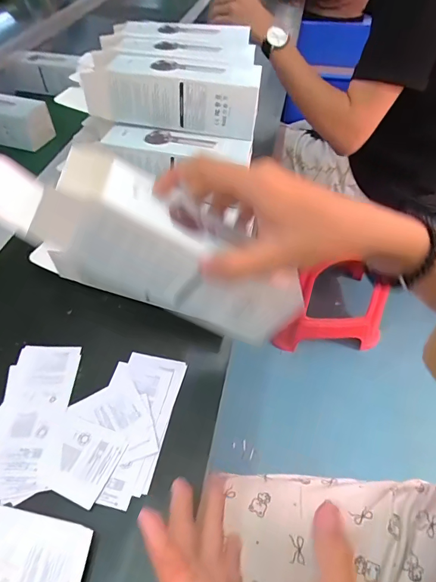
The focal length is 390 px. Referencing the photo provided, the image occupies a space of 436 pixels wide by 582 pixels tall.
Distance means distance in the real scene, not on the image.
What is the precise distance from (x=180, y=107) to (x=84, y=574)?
42.6 centimetres

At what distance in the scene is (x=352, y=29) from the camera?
132.7cm

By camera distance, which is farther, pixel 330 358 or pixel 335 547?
pixel 330 358

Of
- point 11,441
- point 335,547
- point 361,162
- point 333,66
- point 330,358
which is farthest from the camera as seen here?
point 333,66

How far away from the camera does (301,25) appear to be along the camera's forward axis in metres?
1.26

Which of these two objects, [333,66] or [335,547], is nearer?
[335,547]

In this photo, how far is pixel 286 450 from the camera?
1.35 meters

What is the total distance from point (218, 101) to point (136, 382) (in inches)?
11.82

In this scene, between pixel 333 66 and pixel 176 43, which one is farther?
pixel 333 66

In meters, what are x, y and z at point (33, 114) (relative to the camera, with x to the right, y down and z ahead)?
(-0.295, -0.282, 0.617)

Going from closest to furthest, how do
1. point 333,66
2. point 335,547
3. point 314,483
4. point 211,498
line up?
point 335,547 < point 211,498 < point 314,483 < point 333,66

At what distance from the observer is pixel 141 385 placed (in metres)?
0.36

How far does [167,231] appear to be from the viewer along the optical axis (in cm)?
24.0

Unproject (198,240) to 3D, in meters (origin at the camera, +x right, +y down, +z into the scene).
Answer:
(-0.013, -0.033, 0.255)

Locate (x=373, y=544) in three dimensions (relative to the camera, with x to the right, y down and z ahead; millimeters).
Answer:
(159, 259, 394)

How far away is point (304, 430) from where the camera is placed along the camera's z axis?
135.8 centimetres

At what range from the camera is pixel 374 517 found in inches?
16.17

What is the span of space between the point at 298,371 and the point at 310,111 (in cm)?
88.8

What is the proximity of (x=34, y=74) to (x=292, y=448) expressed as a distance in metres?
1.30

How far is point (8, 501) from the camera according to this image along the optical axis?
0.964 feet

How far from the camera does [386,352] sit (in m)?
1.24

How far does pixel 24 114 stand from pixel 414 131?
26.14 inches

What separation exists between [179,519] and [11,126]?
2.089 ft
